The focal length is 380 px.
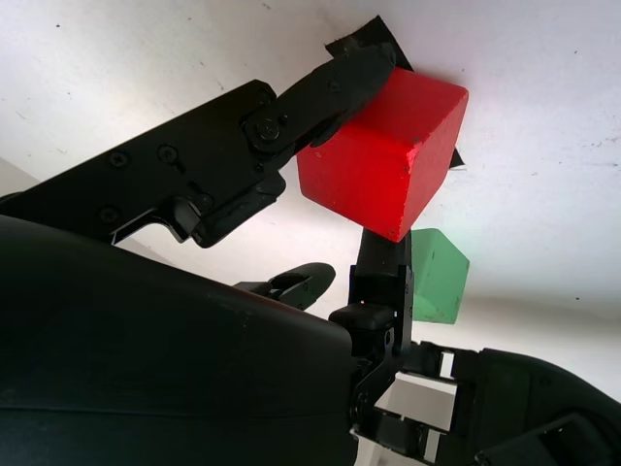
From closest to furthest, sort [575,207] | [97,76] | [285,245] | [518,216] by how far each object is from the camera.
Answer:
[575,207], [518,216], [97,76], [285,245]

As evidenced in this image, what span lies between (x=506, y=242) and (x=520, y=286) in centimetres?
6.2

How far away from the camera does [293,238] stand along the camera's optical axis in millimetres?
365

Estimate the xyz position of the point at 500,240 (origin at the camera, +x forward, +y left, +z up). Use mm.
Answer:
(234, -112, -4)

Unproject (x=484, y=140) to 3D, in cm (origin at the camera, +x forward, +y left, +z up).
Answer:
(17.2, -7.5, 4.2)

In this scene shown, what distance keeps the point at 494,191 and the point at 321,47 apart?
0.114 metres

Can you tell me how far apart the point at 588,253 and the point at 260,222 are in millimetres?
259

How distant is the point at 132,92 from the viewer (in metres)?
0.253

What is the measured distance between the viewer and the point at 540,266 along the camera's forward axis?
0.792 feet

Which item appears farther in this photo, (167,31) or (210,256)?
(210,256)

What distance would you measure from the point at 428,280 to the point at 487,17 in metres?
0.151

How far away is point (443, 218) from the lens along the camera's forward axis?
23.8 cm

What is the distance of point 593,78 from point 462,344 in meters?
0.384

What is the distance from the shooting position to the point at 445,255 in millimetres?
252

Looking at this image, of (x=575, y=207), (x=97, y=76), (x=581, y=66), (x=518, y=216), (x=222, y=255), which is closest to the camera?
(x=581, y=66)

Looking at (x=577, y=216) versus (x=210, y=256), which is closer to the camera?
(x=577, y=216)

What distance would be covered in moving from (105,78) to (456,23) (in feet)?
0.739

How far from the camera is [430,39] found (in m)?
0.141

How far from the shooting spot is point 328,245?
346 millimetres

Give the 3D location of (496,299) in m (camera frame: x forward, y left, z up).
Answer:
(0.309, -0.145, -0.053)

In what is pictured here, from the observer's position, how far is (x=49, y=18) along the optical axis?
0.219 m

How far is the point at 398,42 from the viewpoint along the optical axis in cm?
14.6
